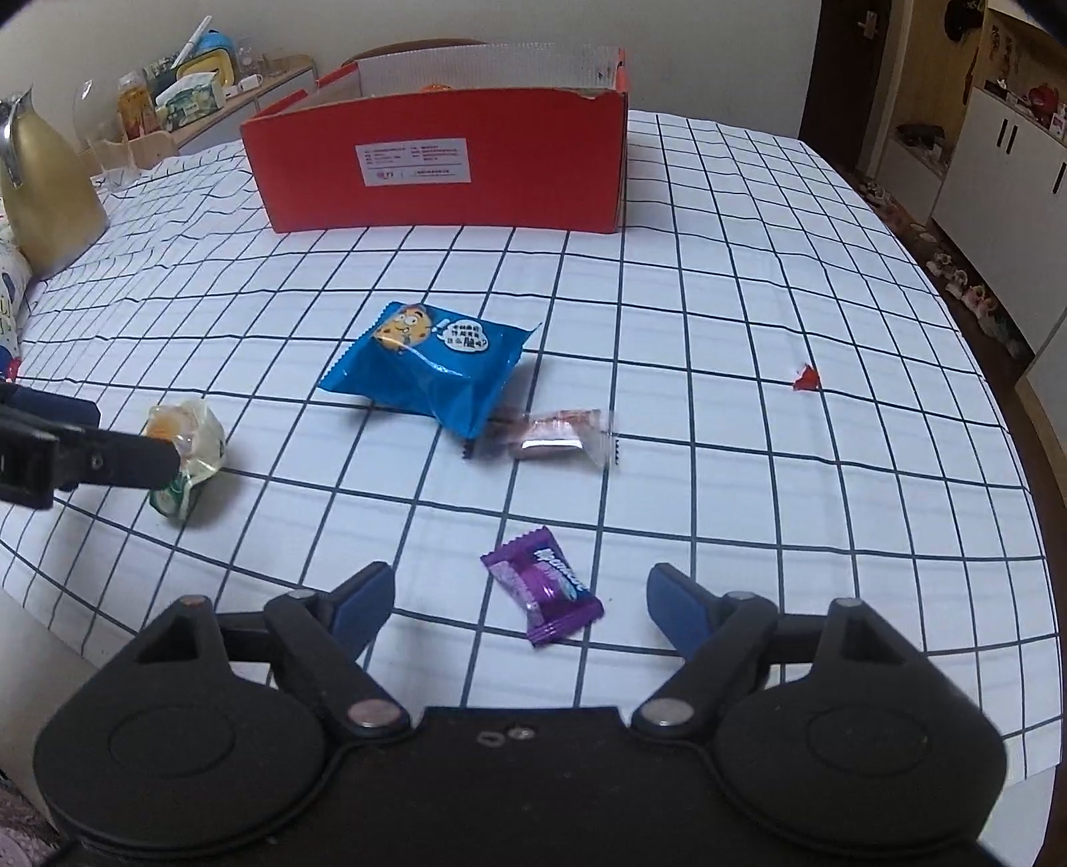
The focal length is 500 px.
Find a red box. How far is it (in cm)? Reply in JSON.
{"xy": [524, 143], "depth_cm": 25.8}
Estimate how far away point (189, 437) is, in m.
0.182
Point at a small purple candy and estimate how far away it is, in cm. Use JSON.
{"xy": [531, 567], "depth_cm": 17.1}
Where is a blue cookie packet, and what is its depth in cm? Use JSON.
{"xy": [424, 359], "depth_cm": 19.4}
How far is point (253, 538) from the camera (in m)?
0.189
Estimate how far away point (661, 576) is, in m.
0.125
